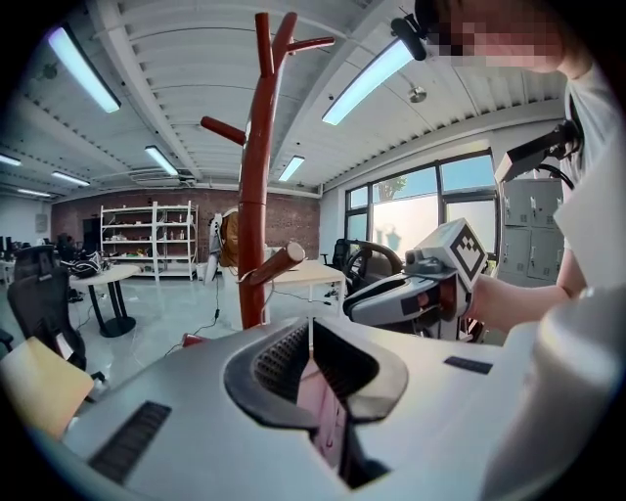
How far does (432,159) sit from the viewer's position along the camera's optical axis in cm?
201.6

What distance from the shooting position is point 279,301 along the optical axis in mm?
2600

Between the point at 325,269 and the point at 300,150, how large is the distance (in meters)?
2.609

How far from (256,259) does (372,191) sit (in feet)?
13.767

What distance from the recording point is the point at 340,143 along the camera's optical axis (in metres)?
2.531

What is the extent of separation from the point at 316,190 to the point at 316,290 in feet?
11.938

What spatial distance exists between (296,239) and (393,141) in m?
3.898

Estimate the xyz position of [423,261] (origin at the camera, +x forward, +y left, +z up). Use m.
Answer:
(0.167, -0.142, -0.016)

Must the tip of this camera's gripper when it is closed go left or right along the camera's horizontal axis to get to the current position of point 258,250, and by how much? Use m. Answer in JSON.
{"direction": "left", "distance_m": 0.072}

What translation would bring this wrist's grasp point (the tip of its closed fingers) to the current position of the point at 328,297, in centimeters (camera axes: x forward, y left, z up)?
(280.3, -28.3, -93.5)

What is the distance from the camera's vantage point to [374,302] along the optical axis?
5.92 inches

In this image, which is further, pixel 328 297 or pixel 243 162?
pixel 328 297

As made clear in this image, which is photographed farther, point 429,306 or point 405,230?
point 405,230

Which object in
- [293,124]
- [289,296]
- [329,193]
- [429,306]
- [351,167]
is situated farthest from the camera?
[329,193]

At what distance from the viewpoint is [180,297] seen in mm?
2241

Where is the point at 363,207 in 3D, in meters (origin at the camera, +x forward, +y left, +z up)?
(3.987, -1.399, 1.172)

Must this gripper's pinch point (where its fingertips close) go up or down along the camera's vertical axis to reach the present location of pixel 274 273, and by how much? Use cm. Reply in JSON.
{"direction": "up", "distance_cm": 3.2}

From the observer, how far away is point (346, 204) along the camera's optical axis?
4.599 m

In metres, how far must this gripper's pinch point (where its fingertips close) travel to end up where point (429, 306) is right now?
0.140

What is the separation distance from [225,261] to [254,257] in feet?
5.114

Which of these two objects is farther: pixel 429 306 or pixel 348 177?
pixel 348 177

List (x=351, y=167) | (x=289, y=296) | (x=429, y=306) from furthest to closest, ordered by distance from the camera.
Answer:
1. (x=351, y=167)
2. (x=289, y=296)
3. (x=429, y=306)

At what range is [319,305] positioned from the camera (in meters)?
2.560

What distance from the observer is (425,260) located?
0.164 metres

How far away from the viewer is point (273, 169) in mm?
3518

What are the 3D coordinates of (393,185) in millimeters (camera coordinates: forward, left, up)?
(3081, -1875, 1504)

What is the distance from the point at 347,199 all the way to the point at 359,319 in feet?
15.895
